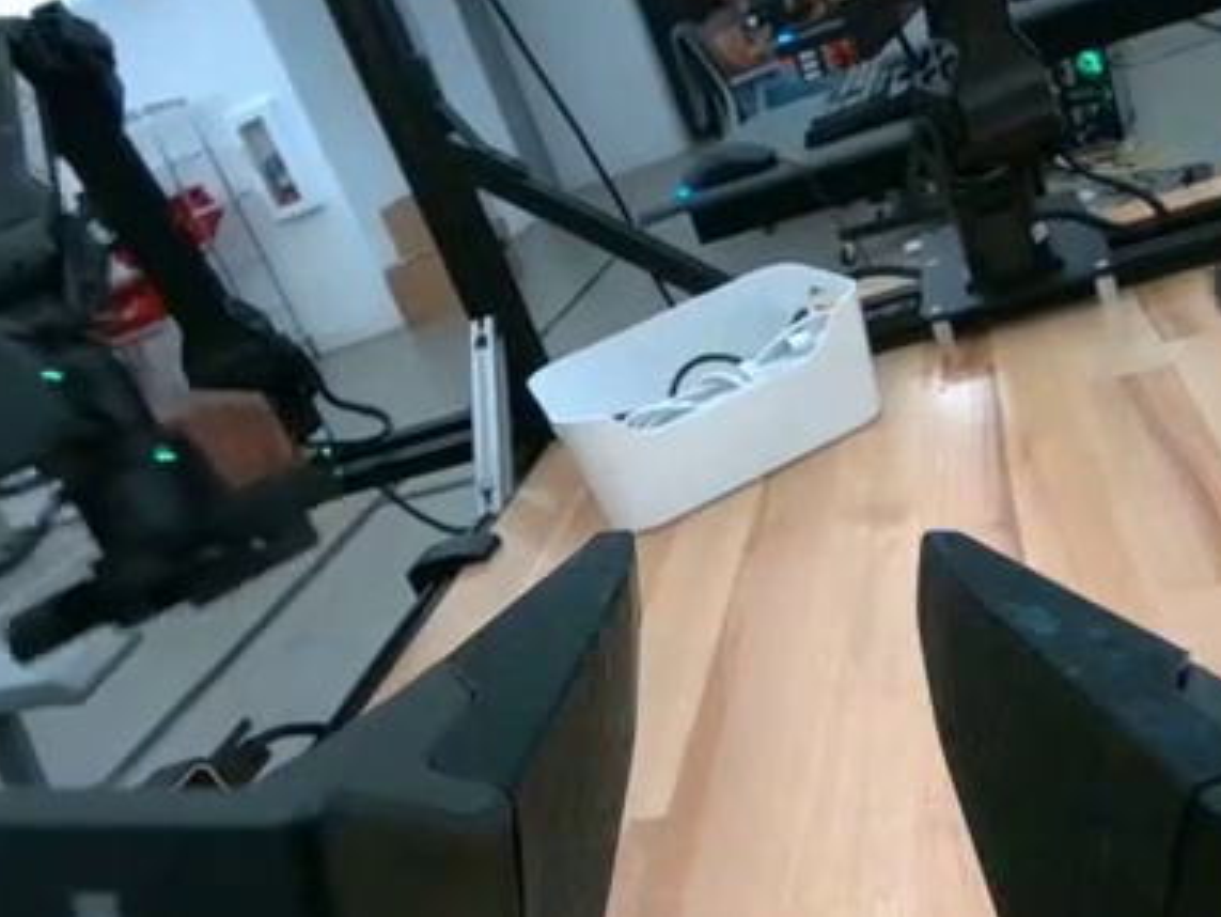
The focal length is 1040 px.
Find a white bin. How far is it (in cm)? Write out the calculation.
Pixel: (661, 469)
Edge pixels: (579, 457), (864, 324)
Span in the image = √((864 - 579)² + (457 - 324)²) = 315 px
Real span ≈ 18.1 cm
Depth = focal length × real span / span in the image = 1040 × 18.1 / 315 = 59.8 cm
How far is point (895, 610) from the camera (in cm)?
44.4
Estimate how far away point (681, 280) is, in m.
0.755
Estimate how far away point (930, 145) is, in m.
0.675
